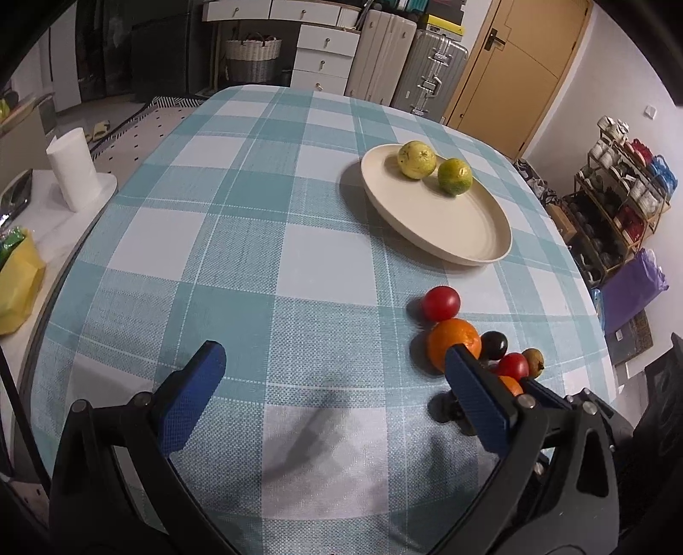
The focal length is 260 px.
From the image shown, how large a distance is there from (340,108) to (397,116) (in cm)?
12.8

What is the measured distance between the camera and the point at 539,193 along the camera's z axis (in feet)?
4.91

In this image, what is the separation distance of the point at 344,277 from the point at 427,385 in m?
0.11

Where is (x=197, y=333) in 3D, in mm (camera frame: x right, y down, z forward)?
(-92, 44, 155)

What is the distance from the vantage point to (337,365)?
16.5cm

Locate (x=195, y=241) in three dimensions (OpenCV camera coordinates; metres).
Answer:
(-0.116, -0.021, 0.197)

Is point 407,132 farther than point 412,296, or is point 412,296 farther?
point 407,132

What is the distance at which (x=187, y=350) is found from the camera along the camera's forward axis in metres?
0.15

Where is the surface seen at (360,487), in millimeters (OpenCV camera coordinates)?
(16, 135, 118)

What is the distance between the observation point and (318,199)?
0.26 metres

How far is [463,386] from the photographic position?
90mm

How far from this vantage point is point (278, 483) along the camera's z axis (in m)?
0.11

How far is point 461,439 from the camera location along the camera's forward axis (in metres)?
0.14

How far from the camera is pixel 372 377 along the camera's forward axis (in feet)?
0.54

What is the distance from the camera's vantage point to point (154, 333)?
0.15 meters

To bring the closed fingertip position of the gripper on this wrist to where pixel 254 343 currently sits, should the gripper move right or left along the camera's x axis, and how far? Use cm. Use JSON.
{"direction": "left", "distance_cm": 5.2}

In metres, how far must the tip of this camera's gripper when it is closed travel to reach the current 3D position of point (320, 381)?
0.05

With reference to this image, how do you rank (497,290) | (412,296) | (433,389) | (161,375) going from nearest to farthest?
(161,375) → (433,389) → (412,296) → (497,290)

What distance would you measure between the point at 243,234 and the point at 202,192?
75 mm

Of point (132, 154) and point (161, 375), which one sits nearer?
point (161, 375)

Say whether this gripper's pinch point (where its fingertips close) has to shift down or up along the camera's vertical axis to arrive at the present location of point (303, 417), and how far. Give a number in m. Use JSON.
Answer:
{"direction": "down", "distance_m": 0.056}

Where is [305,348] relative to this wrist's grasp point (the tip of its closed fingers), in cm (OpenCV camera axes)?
(-1.9, 1.9, 3.7)

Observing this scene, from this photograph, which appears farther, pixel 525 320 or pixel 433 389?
pixel 525 320

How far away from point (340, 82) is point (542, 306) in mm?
1620

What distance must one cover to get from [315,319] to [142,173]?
0.26 metres

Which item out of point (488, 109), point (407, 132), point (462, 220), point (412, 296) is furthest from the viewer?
point (488, 109)

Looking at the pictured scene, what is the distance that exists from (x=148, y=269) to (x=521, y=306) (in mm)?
363
